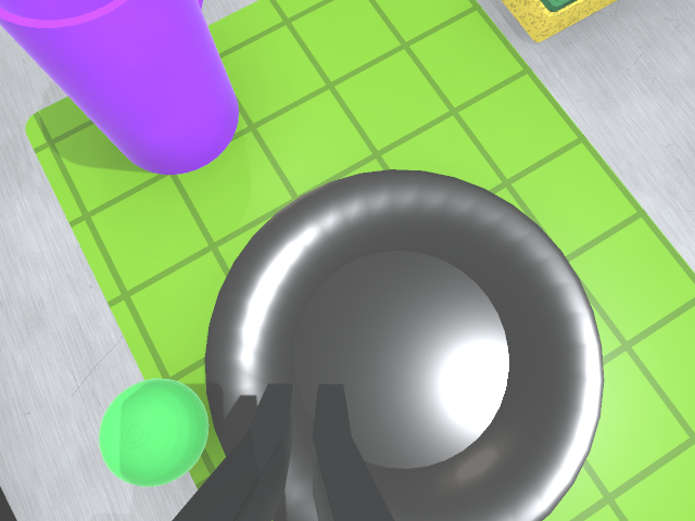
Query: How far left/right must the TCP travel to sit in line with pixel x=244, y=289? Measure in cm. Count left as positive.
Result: +4
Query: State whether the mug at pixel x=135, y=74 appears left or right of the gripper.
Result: left
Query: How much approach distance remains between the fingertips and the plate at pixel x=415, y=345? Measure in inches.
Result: 4
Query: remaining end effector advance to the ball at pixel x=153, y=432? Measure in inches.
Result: 2
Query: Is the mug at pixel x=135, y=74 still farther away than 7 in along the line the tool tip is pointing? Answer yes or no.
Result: no
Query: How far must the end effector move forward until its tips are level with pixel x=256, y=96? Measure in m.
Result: 0.17
